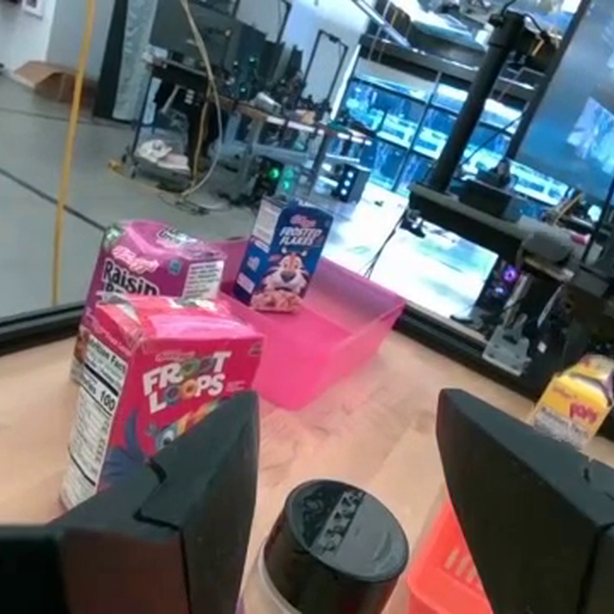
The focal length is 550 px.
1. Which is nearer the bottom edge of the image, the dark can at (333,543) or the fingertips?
the dark can at (333,543)
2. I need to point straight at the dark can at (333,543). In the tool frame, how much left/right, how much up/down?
right: 1 mm / down: 61 mm
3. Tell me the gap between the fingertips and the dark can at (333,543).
approx 68 mm
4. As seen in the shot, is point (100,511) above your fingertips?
no
